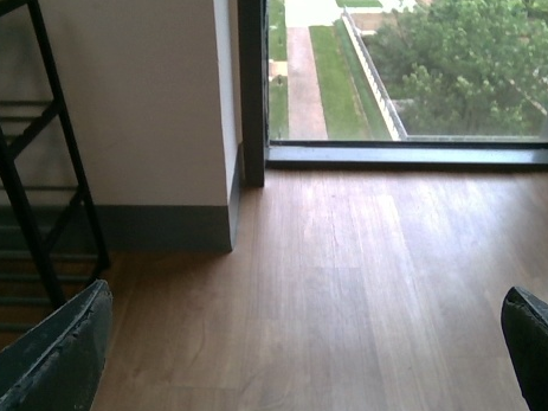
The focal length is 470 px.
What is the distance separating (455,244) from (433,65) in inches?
16.29

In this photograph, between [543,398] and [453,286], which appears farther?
[453,286]

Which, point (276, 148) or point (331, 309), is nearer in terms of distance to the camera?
point (331, 309)

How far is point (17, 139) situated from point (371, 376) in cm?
57.6

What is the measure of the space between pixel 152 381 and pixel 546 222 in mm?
843

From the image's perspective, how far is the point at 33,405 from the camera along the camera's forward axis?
0.072 metres

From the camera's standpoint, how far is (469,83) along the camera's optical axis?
42.81 inches

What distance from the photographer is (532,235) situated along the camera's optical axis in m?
0.958

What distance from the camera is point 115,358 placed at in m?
0.712

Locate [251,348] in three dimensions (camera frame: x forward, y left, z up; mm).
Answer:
(728, 35, -219)

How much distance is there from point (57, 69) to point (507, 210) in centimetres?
92.1

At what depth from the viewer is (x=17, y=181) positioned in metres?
0.563

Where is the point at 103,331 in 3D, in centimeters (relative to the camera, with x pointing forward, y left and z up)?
(9.5, 3.4, -2.5)

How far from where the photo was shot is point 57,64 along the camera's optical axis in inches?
26.29

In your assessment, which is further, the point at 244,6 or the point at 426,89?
the point at 426,89

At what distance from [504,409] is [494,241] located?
375 mm

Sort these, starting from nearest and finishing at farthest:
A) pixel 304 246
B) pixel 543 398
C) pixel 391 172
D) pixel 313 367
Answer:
pixel 543 398 → pixel 313 367 → pixel 304 246 → pixel 391 172

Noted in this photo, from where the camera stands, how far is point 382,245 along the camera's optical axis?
3.039ft

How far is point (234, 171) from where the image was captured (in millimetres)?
925

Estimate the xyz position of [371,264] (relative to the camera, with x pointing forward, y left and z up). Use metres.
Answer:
(0.881, -0.180, -0.110)

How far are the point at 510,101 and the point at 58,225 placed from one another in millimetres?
1017

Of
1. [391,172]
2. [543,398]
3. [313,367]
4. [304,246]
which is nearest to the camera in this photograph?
[543,398]

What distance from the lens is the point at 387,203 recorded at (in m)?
1.044
